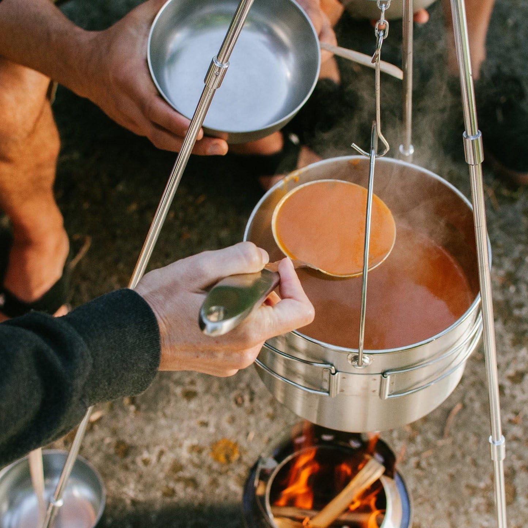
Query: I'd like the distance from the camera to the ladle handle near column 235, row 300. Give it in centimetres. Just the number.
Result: 57.1
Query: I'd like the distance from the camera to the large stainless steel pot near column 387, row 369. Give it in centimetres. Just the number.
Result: 66.8
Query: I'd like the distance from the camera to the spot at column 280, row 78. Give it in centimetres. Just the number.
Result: 84.9
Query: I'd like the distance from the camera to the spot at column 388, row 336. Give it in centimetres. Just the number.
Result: 73.5
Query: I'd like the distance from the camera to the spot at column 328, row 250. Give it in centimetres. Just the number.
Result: 76.1
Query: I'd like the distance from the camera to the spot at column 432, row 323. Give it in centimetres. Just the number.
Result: 75.4
